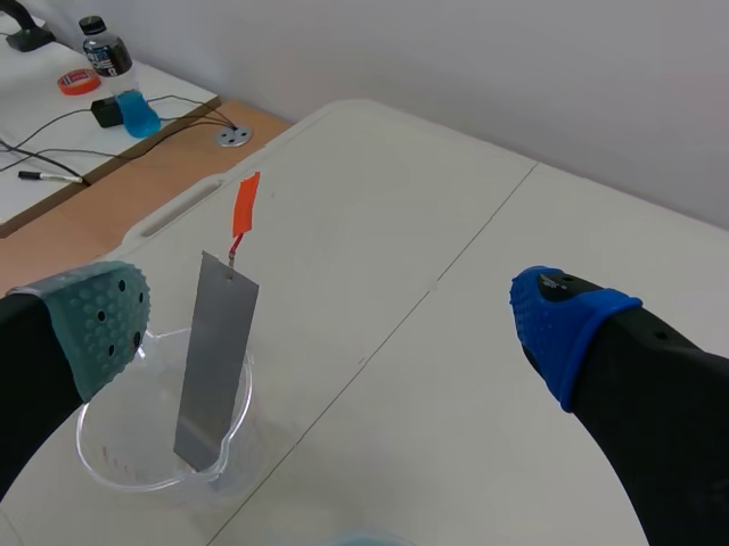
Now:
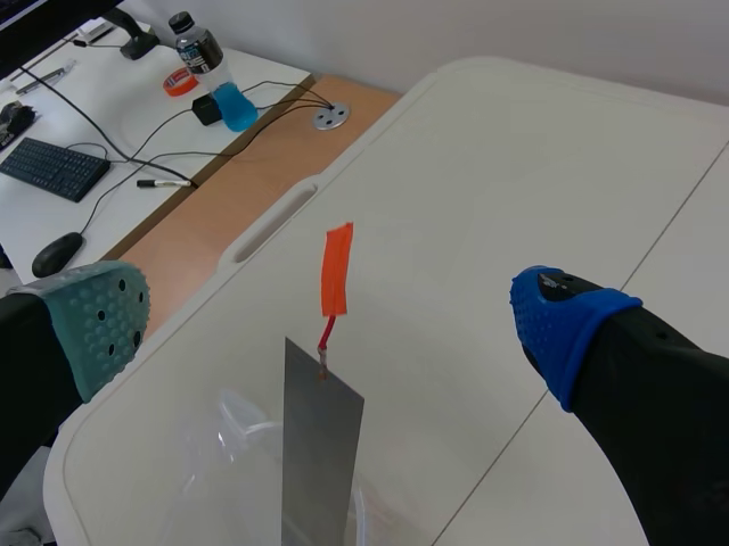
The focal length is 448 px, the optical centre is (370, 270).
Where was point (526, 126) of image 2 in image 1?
[394, 154]
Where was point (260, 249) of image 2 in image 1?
[165, 228]
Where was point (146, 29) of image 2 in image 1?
[40, 24]
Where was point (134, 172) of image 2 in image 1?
[16, 163]
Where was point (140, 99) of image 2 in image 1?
[28, 92]
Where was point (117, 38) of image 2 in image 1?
[5, 25]
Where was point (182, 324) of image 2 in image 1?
hidden
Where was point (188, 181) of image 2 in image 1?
[80, 178]
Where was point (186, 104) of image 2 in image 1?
[83, 104]
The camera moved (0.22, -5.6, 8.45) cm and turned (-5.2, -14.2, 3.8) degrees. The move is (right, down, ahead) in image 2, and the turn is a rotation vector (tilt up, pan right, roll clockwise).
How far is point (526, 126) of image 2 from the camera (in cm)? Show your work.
In image 1: (394, 154)
Lens distortion: small
Without the rotation = (394, 154) rotated by (5.2, 14.2, -3.8) degrees = (502, 98)
Shift in y = 98 − 126 = -28 px
Pixels from centre = 98 − 270 = -172 px
Depth = (focal length × move down − pixels from centre × move ahead) / shift = (448 × (-5.6) − (-172) × 8.45) / (-28) = (-2508.8 − (-1453.4)) / (-28) = -1055.4 / (-28) = 37.7 cm
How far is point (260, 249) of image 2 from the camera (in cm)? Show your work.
In image 1: (165, 228)
Lens distortion: small
Without the rotation = (165, 228) rotated by (5.2, 14.2, -3.8) degrees = (283, 201)
Shift in y = 201 − 249 = -48 px
Pixels from centre = 201 − 270 = -69 px
Depth = (focal length × move down − pixels from centre × move ahead) / shift = (448 × (-5.6) − (-69) × 8.45) / (-48) = (-2508.8 − (-583.05)) / (-48) = -1925.75 / (-48) = 40.1 cm
